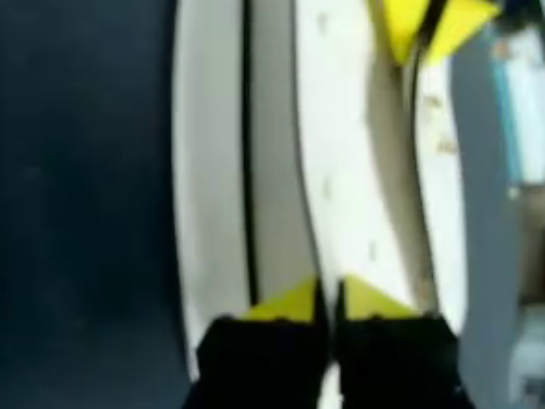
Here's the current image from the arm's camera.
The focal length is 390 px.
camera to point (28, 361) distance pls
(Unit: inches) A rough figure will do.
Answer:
Around 4 in.
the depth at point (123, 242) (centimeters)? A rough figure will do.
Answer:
Around 12 cm.
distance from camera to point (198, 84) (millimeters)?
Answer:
Around 130 mm.
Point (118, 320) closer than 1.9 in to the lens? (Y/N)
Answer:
N.
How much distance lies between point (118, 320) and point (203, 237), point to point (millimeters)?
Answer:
Around 41 mm.
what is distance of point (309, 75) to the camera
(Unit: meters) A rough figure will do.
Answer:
Around 0.11 m.
